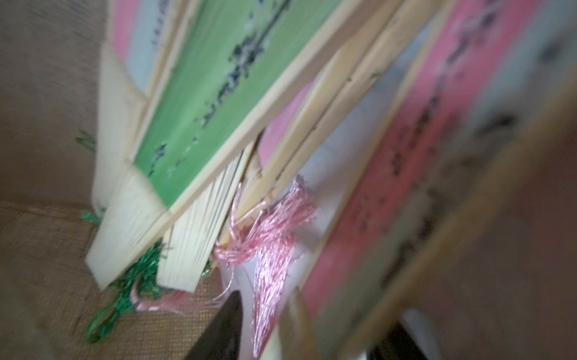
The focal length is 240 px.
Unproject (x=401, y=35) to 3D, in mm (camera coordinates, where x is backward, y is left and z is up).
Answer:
(-53, -26, 31)

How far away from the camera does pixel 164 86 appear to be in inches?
2.84

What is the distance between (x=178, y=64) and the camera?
67mm

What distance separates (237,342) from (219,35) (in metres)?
0.094

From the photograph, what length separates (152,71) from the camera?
0.239 feet

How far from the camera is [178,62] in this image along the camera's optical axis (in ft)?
0.217

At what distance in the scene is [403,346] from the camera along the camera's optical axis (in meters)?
0.067

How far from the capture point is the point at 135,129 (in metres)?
0.086

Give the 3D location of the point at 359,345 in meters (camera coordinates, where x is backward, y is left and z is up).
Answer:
(-0.072, -0.021, -0.045)

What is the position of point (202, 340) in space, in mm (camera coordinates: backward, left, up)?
(-72, 25, -43)

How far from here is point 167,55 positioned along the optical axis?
0.067 metres

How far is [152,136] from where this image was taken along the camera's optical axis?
8.4cm

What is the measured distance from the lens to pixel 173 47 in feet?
0.213
